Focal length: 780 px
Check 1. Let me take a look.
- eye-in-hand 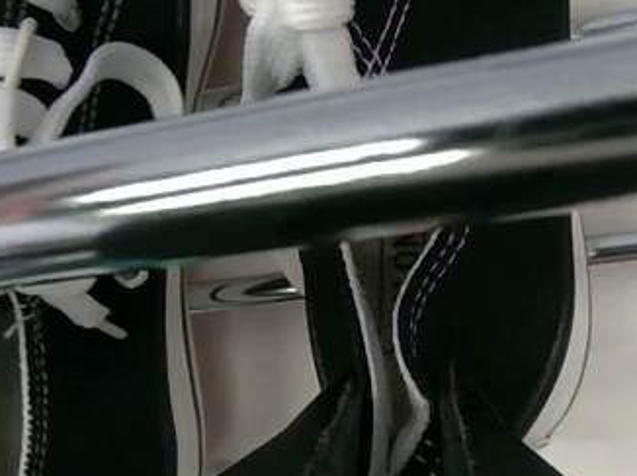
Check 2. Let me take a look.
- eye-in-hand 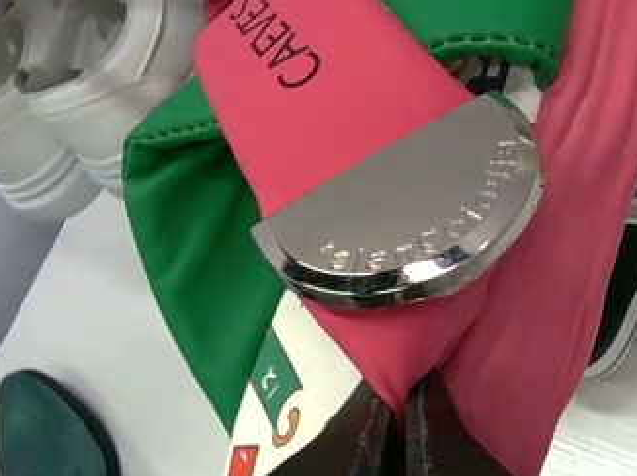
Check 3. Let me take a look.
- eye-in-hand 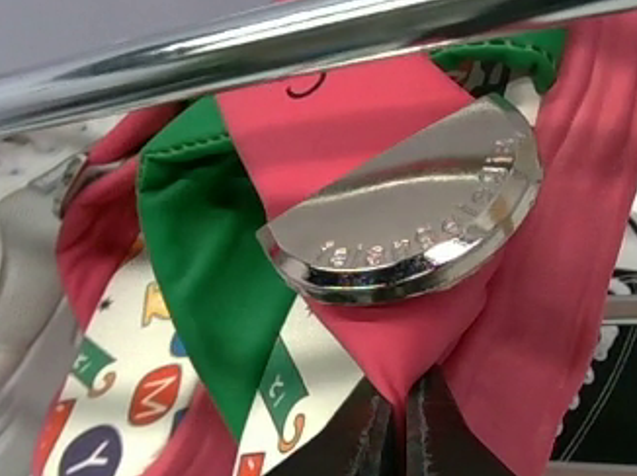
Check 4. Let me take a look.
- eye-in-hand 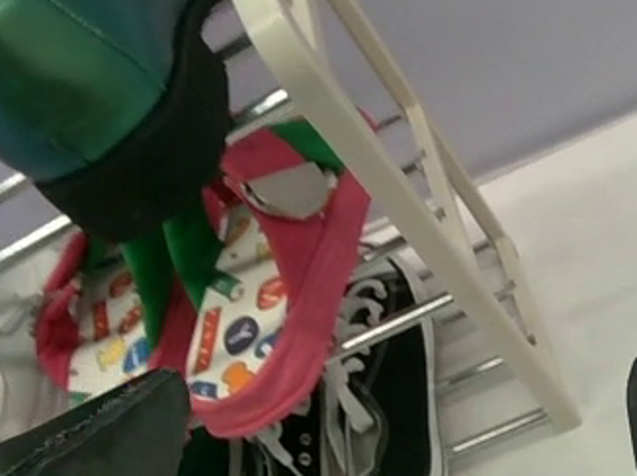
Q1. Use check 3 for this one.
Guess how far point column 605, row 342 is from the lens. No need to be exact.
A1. 352 millimeters

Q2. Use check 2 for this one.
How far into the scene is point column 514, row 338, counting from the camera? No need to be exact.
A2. 145 millimeters

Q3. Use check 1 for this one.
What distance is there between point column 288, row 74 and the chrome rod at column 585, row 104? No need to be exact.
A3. 85 millimeters

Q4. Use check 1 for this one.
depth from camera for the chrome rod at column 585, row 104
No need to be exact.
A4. 73 millimeters

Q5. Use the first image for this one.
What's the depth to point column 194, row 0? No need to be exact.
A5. 211 millimeters

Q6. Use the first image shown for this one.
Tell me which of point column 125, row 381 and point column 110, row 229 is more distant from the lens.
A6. point column 125, row 381

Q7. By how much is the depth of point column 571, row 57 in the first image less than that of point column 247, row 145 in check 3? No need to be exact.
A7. 77 millimeters

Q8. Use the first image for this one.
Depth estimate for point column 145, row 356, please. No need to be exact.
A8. 200 millimeters

